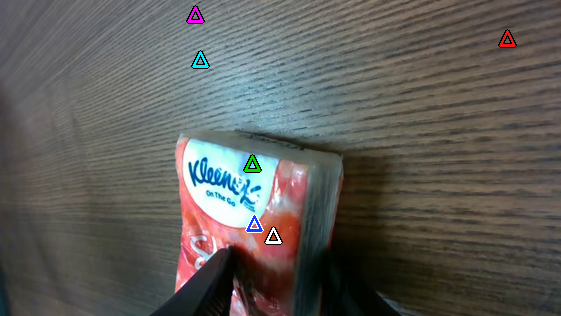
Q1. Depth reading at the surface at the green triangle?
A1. 82 mm

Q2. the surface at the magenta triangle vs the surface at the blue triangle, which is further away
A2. the surface at the magenta triangle

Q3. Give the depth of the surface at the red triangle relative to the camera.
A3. 67 mm

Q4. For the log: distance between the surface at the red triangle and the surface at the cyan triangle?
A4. 106 mm

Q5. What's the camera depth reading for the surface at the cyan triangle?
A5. 124 mm

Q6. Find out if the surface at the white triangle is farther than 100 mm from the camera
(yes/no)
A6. no

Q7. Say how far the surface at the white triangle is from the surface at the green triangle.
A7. 21 mm

